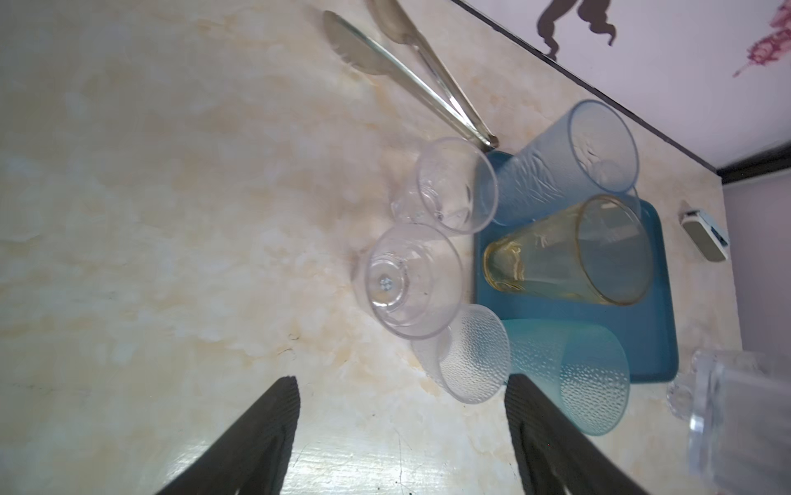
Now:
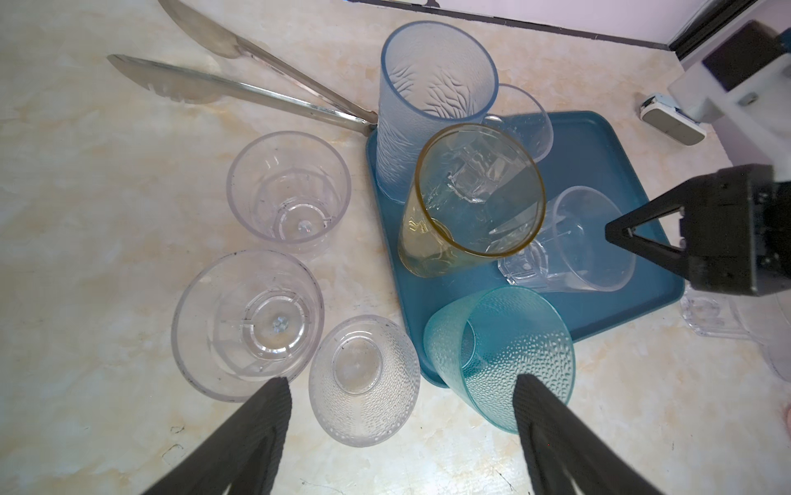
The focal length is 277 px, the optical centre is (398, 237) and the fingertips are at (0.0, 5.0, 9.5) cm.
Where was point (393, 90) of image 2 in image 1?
[572, 150]
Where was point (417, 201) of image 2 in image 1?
[571, 243]
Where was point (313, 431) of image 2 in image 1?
[388, 378]
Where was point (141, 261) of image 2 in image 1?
[293, 189]
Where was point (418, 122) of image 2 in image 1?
[580, 181]
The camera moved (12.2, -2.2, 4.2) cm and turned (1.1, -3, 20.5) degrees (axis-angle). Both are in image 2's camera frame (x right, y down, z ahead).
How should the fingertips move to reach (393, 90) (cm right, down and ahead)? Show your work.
Match in image 1: (572, 150)
Lens distortion: small
Corrected for the turn = (572, 150) rotated by (-1.1, 3, -20.5) degrees = (549, 94)
Disparity in x = 549 - 393 = 156 px
Pixels from centre = 549 - 398 = 151 px
Depth = (focal length × move right - pixels from centre × move ahead) / disparity = (277 × 12.2 - 151 × 4.2) / 156 = (3379.4 - 634.2) / 156 = 2745.2 / 156 = 17.6 cm
Right of the camera ≈ -0.4 cm
Down from the camera ≈ -8.7 cm
Offset = (right, down, depth) - fingertips = (-0.4, -8.7, 17.6) - (0.0, 5.0, 9.5) = (-0.4, -13.7, 8.1) cm
Between the fingers? no
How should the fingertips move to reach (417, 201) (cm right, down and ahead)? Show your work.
Match in image 1: (571, 243)
Lens distortion: small
Corrected for the turn = (571, 243) rotated by (-1.1, 3, -20.5) degrees = (583, 183)
Disparity in x = 583 - 417 = 166 px
Pixels from centre = 583 - 398 = 185 px
Depth = (focal length × move right - pixels from centre × move ahead) / disparity = (277 × 12.2 - 185 × 4.2) / 166 = (3379.4 - 777) / 166 = 2602.4 / 166 = 15.7 cm
Right of the camera = (x - centre x) × depth / focal length = (417 - 398) × 15.7 / 277 = 1.1 cm
Down from the camera = (y - centre y) × depth / focal length = (201 - 237) × 15.7 / 277 = -2.0 cm
Offset = (right, down, depth) - fingertips = (1.1, -2.0, 15.7) - (0.0, 5.0, 9.5) = (1.1, -7.0, 6.2) cm
Between the fingers? no
